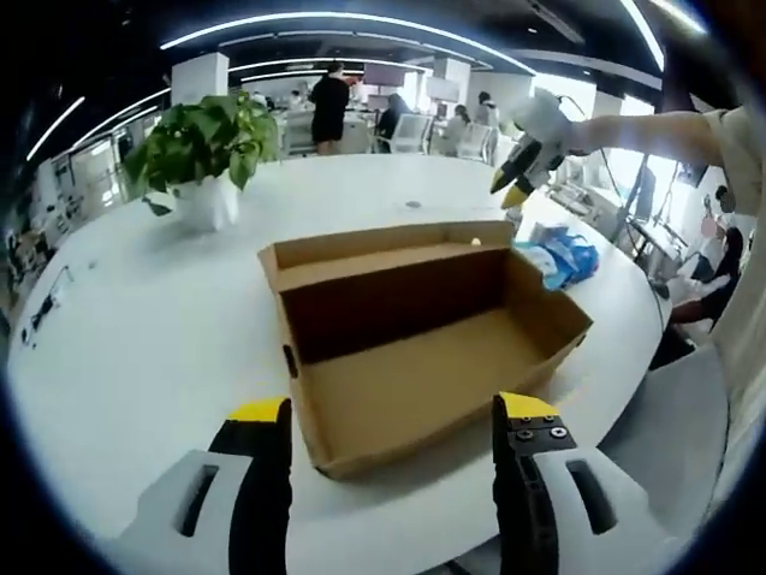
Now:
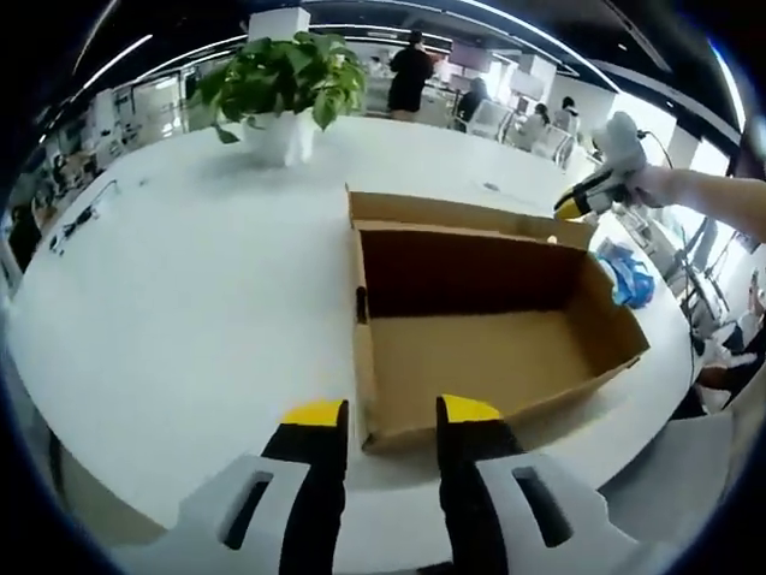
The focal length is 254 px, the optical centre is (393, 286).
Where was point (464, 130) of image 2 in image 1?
[387, 148]
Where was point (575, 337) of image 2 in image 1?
[519, 329]
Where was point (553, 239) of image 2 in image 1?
[477, 242]
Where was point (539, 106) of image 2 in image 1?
[458, 107]
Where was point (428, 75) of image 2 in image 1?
[346, 100]
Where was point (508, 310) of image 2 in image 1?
[443, 324]
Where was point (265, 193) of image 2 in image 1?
[201, 260]
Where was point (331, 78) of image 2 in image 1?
[244, 134]
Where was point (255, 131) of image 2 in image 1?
[182, 201]
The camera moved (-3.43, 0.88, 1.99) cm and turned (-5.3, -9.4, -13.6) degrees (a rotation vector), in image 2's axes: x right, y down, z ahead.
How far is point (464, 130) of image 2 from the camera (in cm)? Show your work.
In image 1: (387, 148)
Lens distortion: too large to triangulate
Depth ≈ 222.3 cm
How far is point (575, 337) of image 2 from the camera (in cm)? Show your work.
In image 1: (519, 329)
Lens distortion: too large to triangulate
Depth ≈ 26.6 cm
